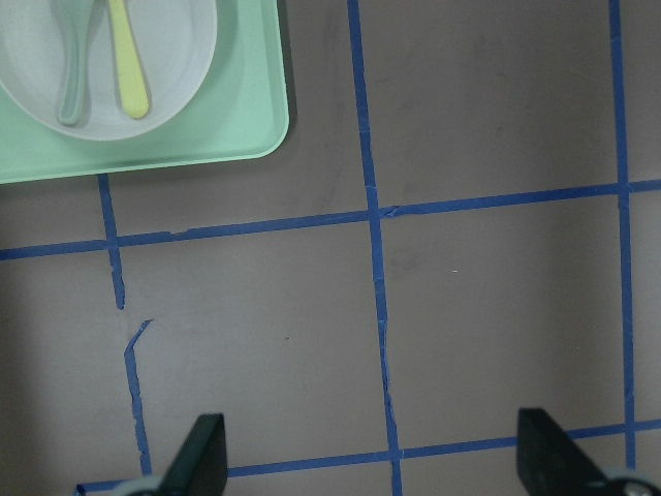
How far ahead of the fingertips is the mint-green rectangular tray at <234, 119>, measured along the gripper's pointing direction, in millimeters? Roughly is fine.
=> Roughly 288 mm.
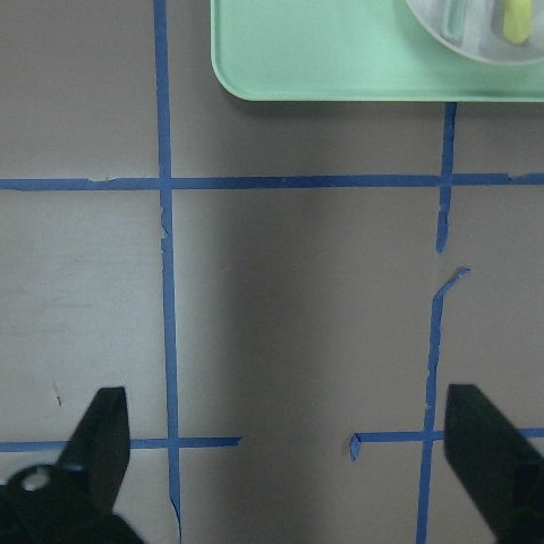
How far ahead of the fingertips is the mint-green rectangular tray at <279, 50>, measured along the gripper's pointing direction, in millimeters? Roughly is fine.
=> Roughly 303 mm.
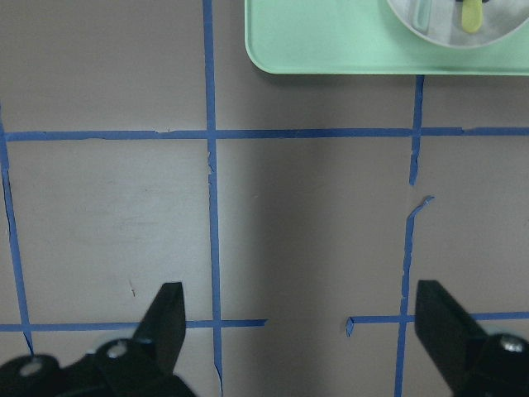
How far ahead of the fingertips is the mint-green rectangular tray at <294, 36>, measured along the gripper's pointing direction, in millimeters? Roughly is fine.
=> Roughly 302 mm.
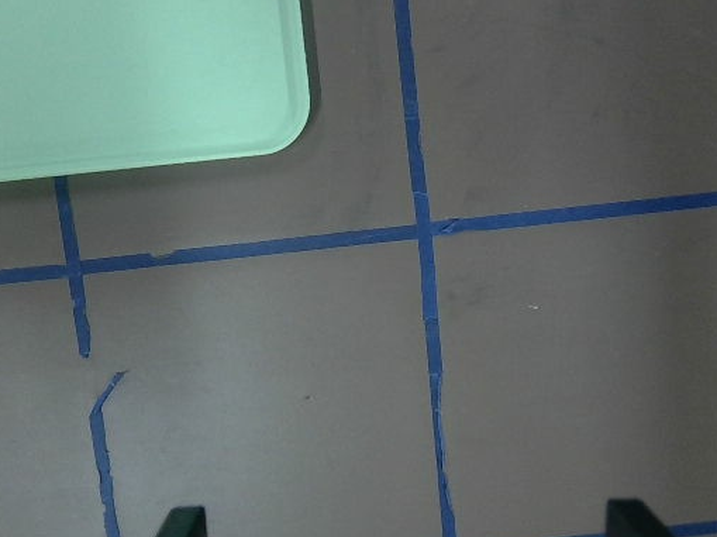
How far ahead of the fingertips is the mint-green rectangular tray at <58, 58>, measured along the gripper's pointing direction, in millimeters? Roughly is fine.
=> Roughly 290 mm.
